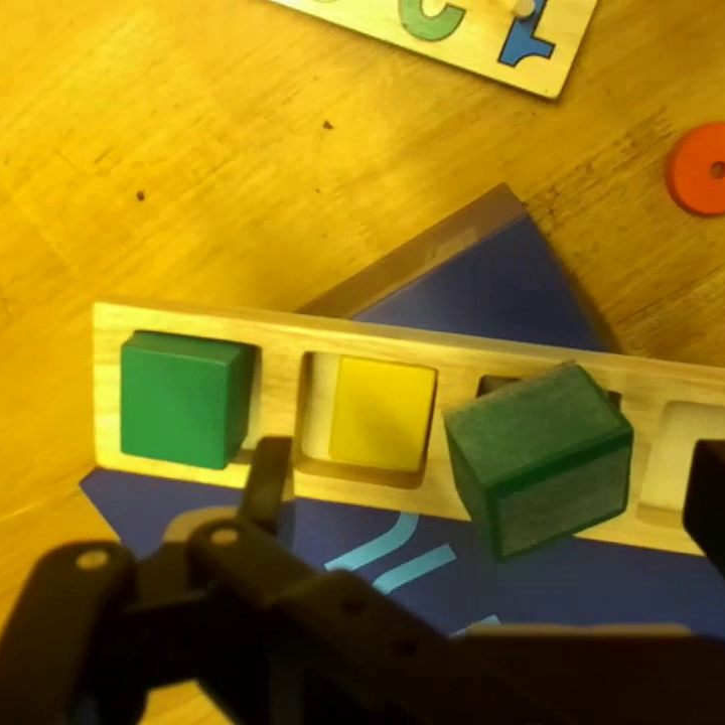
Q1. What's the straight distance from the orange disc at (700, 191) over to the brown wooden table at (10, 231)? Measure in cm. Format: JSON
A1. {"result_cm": 30.9}

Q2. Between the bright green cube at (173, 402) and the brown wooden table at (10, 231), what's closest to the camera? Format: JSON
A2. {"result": "bright green cube"}

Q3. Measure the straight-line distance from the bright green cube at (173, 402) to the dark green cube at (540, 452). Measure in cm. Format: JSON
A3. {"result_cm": 10.0}

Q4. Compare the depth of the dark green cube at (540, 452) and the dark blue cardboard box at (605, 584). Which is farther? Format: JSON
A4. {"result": "dark blue cardboard box"}

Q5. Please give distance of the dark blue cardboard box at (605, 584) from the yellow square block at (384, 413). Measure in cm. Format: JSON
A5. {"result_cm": 9.3}

